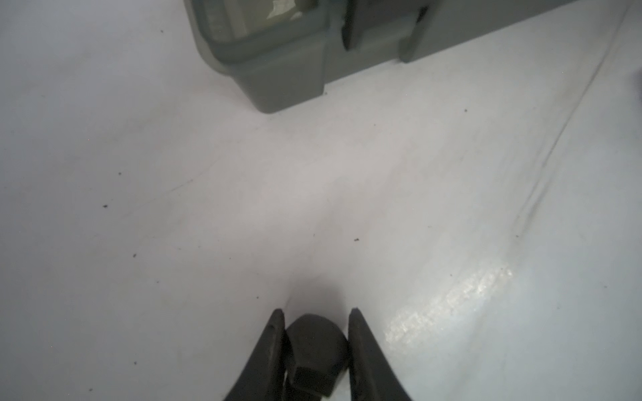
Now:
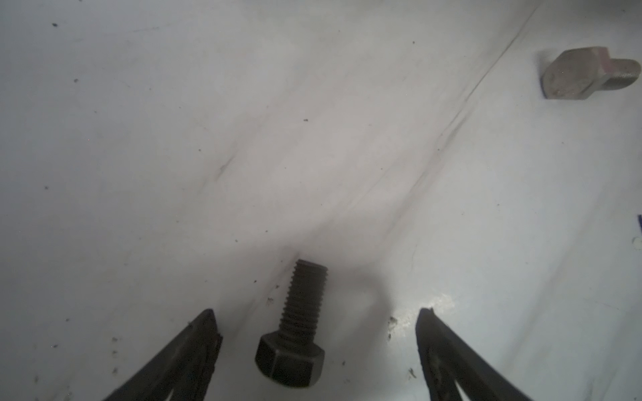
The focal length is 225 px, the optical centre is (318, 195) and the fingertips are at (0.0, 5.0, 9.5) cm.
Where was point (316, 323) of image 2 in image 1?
out of view
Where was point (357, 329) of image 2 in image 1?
out of view
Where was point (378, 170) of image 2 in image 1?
[447, 278]
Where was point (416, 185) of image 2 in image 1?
[495, 285]
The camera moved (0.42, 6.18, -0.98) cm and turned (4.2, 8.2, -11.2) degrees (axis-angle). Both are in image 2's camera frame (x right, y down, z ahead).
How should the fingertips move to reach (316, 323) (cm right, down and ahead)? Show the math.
Same point in image 1: out of view, so can't triangulate
Depth ≈ 9.0 cm
Right of the camera ≈ -0.1 cm
Down from the camera ≈ 4.8 cm
Offset = (right, down, depth) - fingertips = (-0.1, 4.8, 9.0) - (0.0, 5.0, 9.5) = (-0.1, -0.2, -0.5) cm
If I closed now, would that point be between the fingertips? yes
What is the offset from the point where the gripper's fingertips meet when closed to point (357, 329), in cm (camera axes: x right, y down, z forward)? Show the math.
Same point in image 1: out of view, so can't triangulate
Depth ≈ 10.4 cm
Right of the camera ≈ 1.8 cm
Down from the camera ≈ 5.8 cm
Offset = (right, down, depth) - fingertips = (1.8, 5.8, 10.4) - (0.0, 5.0, 9.5) = (1.8, 0.8, 0.9) cm
If I closed now, would that point be between the fingertips? maybe
